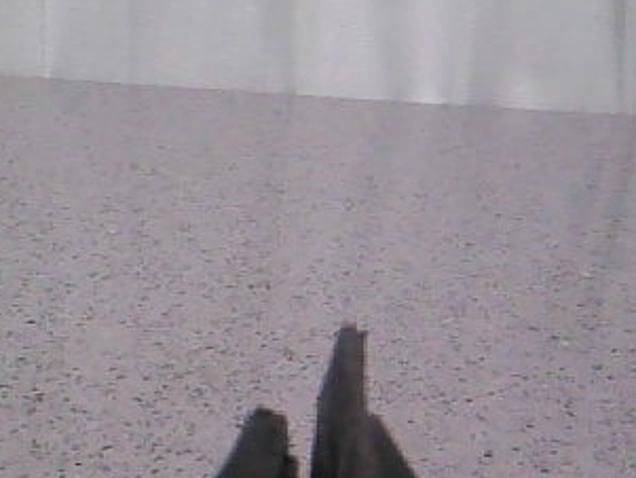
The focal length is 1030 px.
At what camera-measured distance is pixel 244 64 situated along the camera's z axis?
2.475 ft

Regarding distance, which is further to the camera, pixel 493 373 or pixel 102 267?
pixel 102 267

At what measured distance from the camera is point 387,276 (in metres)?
0.436

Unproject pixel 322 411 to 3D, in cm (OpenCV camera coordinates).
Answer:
(0.1, 2.2, 13.3)

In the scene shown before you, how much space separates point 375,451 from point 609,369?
281 millimetres

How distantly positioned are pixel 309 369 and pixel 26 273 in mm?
135

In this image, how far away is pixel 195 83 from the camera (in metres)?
0.760

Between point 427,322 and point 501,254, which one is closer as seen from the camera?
point 427,322

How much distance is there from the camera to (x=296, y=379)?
346 mm

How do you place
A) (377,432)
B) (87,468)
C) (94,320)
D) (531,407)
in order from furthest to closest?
(94,320), (531,407), (87,468), (377,432)

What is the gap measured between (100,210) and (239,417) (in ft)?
0.676

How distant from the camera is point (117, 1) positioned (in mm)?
739

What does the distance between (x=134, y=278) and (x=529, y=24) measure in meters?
0.425

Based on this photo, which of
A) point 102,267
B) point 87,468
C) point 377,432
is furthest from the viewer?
point 102,267

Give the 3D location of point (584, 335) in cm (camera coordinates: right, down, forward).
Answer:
(10.1, 3.7, 39.3)

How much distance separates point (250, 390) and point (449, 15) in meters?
0.465

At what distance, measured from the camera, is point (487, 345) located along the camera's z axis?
0.378 meters

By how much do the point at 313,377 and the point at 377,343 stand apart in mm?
36

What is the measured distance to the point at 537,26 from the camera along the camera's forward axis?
2.425 feet

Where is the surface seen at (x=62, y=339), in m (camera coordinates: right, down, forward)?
(-0.090, 0.035, 0.365)

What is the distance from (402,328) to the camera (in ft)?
1.272

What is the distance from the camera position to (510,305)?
0.414m
